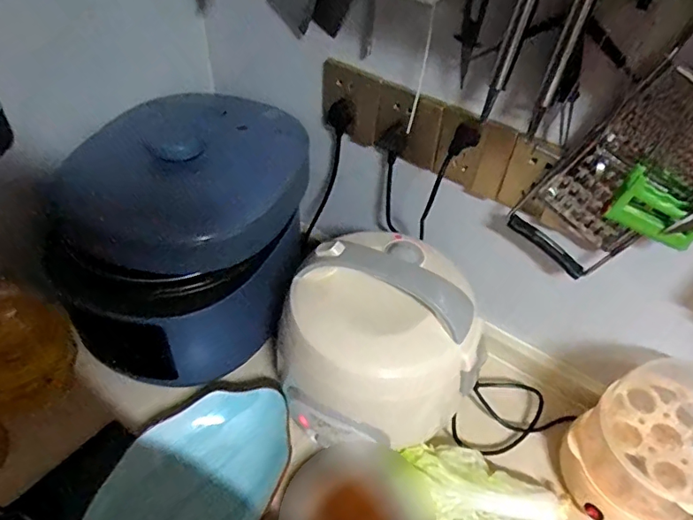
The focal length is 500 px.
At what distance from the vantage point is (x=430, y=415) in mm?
548

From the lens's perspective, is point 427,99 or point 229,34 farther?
point 229,34

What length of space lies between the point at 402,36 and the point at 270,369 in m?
0.450

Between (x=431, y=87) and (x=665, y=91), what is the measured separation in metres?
0.219

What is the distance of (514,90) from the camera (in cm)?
50.3

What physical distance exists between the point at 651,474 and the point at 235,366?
483mm

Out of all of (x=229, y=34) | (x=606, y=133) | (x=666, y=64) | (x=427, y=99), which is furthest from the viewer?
(x=229, y=34)

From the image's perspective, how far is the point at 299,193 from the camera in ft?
2.098

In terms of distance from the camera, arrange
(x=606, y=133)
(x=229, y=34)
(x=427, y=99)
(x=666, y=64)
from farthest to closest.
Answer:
(x=229, y=34)
(x=427, y=99)
(x=606, y=133)
(x=666, y=64)

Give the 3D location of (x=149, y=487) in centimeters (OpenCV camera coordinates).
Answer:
(-21.8, 25.2, 55.7)

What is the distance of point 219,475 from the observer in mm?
592

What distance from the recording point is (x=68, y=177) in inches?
24.29

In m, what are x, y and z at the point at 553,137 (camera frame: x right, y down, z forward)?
(0.210, -0.124, 0.510)

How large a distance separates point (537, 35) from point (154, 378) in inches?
21.83

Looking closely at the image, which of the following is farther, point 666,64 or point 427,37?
point 427,37

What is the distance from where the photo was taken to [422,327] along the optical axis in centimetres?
51.0

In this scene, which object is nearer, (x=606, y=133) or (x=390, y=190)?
(x=606, y=133)

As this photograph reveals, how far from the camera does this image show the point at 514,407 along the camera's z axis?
0.675 m

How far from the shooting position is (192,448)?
0.597 m

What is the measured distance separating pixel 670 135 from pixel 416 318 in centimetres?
28.0

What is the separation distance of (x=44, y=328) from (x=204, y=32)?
17.99 inches

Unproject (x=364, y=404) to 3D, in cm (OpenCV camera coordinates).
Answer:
(1.8, 14.7, 51.0)

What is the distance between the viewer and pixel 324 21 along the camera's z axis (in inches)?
23.67
